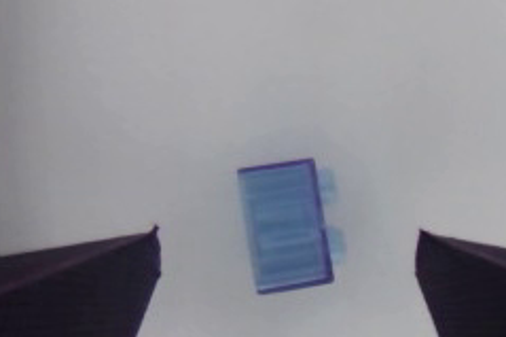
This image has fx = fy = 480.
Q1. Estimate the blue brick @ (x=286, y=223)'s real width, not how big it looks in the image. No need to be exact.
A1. 0.02 m

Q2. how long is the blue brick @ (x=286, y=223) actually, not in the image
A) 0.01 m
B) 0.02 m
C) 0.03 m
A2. C

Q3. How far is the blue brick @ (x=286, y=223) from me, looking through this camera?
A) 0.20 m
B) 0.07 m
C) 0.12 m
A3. C

